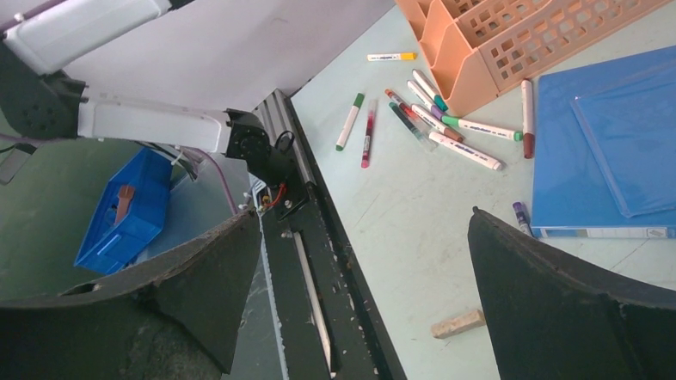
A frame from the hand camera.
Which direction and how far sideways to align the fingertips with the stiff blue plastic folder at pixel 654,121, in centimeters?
28.7cm right.
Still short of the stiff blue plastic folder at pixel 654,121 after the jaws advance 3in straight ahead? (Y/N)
Y.
